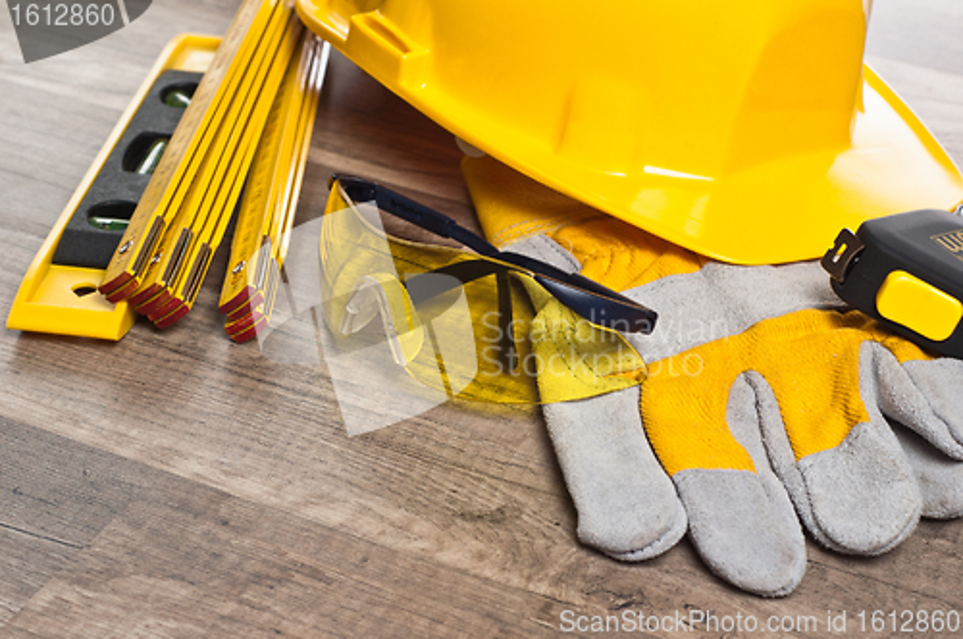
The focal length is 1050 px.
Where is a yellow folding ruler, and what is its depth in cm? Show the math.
Location: (216, 187)
Edges: (155, 322), (293, 18)
Span in pixels = sqrt((293 - 155)^2 + (322 - 18)^2) = 334 px
Actual span: about 15.0 cm
Distance = focal length * actual span / span in pixels = 1050 * 15.0 / 334 = 47.2 cm
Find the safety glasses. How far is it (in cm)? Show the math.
Location: (463, 303)
Edges: (320, 249), (636, 368)
Span in pixels = sqrt((636 - 320)^2 + (368 - 249)^2) = 338 px
Actual span: about 14.4 cm
Distance = focal length * actual span / span in pixels = 1050 * 14.4 / 338 = 44.7 cm
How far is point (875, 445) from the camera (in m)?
0.404
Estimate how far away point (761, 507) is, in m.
0.395
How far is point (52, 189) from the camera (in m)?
0.520
